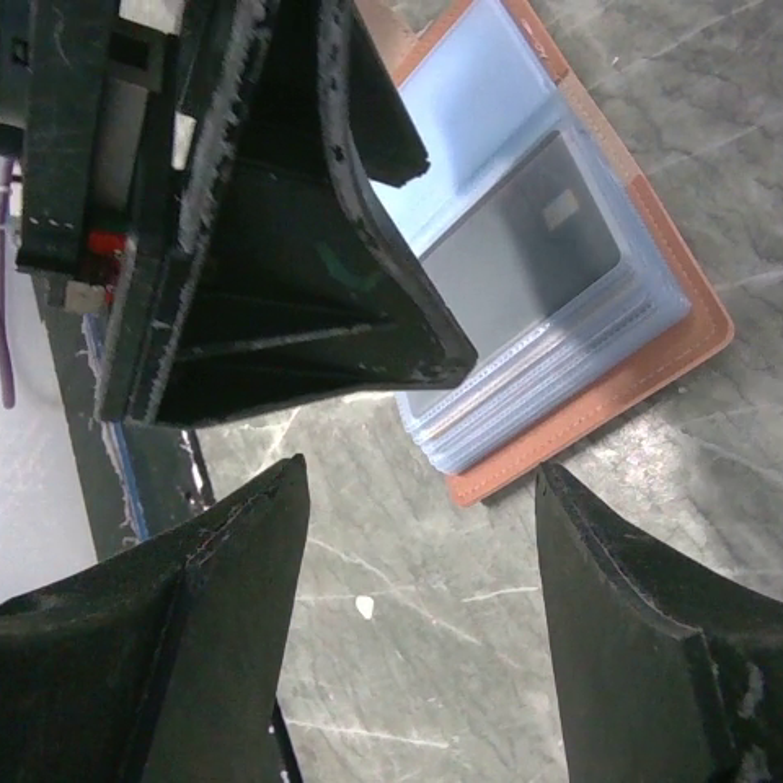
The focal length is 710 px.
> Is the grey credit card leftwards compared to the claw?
Nope
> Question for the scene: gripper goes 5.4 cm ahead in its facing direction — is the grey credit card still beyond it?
Yep
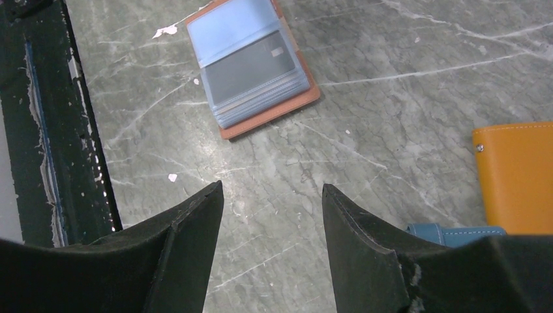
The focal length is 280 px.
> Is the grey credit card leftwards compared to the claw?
Yep
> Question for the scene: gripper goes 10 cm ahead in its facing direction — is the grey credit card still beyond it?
Yep
